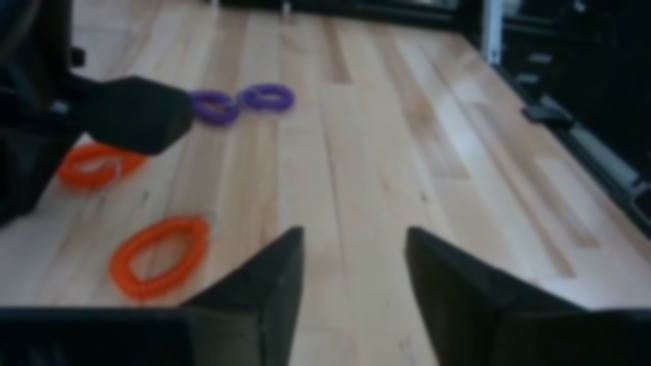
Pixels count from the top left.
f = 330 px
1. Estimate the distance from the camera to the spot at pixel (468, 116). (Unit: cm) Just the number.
39.6
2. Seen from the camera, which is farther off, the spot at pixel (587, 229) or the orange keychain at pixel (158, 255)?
spot at pixel (587, 229)
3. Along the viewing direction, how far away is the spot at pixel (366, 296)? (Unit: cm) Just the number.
21.5
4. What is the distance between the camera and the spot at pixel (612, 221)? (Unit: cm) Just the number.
30.2
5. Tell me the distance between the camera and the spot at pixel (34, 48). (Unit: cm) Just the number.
15.4
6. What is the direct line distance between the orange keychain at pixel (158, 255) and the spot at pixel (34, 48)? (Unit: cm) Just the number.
12.7
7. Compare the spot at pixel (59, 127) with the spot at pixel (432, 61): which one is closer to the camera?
spot at pixel (59, 127)
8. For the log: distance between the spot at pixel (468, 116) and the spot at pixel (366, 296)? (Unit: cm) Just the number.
27.9
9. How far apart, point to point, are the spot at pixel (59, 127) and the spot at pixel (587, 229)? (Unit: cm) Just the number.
39.7
